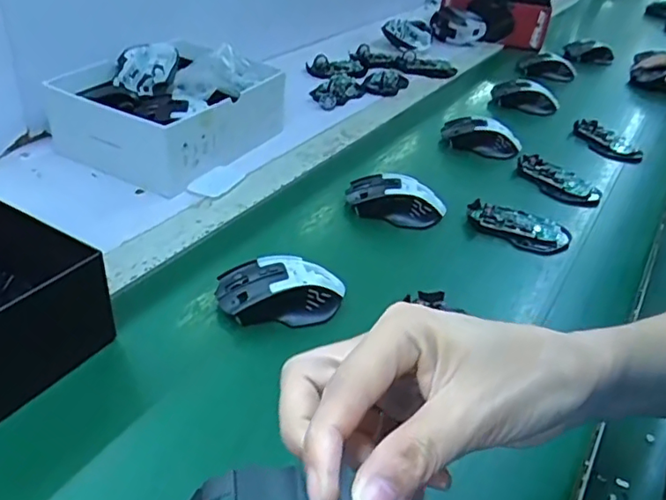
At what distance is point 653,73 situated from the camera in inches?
42.38

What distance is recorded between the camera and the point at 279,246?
64.6 centimetres

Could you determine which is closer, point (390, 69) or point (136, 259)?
point (136, 259)

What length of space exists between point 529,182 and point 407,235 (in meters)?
0.222

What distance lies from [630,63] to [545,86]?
0.345 metres

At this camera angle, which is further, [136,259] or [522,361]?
[136,259]

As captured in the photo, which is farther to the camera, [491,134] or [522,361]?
[491,134]

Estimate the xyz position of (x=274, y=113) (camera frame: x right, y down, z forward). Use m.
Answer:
(-0.083, -0.193, 0.831)

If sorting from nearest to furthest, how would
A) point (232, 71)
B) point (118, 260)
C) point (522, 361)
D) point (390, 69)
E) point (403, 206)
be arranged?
point (522, 361) < point (118, 260) < point (403, 206) < point (232, 71) < point (390, 69)

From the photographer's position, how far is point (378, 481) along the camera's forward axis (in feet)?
0.594

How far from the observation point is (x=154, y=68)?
2.620 ft

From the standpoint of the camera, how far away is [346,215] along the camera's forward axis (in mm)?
668

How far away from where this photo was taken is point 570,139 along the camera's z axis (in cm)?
86.4

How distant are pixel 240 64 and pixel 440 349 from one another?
0.663 m

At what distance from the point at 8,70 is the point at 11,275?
298 millimetres

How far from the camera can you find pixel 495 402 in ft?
0.660

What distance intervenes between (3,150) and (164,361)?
40.6 cm

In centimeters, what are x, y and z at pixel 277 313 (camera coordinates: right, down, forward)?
(-4.8, 5.5, 50.8)

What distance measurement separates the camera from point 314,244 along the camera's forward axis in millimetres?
648

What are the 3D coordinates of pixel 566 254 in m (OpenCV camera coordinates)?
(0.253, 0.005, 0.635)

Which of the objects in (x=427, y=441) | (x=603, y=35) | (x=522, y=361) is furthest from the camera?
(x=603, y=35)

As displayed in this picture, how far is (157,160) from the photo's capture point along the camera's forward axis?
0.657 meters

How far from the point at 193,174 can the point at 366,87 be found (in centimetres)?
45.3
